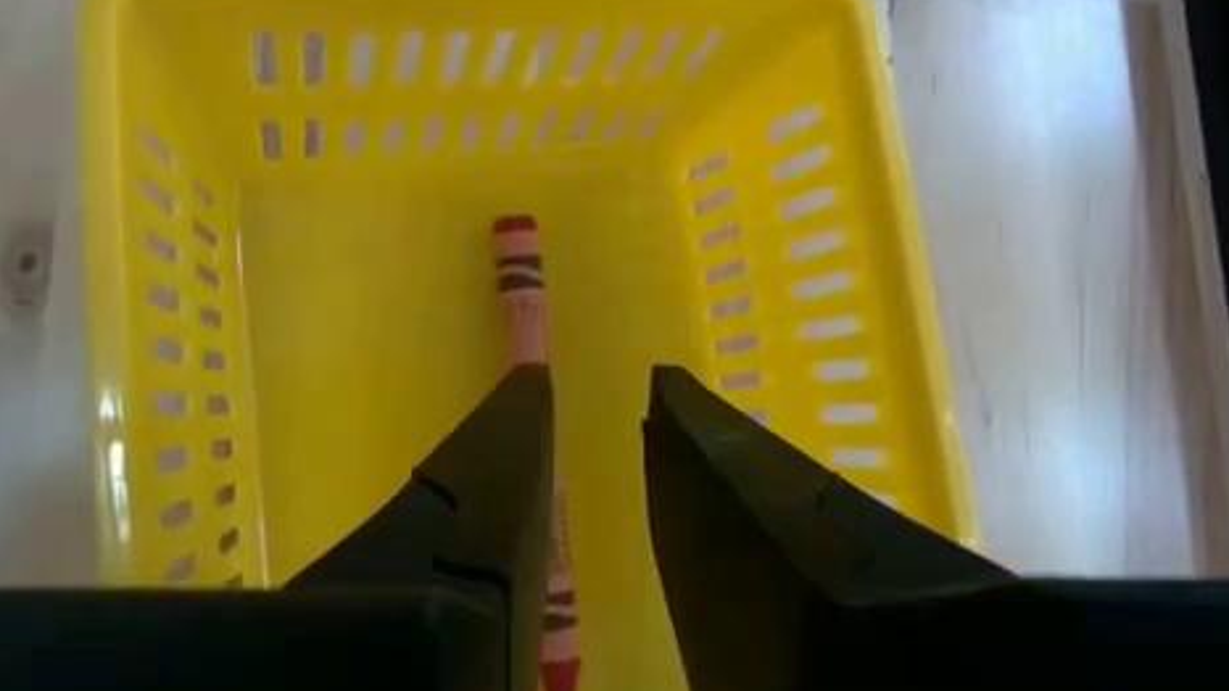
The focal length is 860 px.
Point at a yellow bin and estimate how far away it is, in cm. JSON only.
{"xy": [170, 328], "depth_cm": 11.1}
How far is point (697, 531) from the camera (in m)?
0.08
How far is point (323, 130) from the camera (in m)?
0.14
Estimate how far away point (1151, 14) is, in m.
0.23
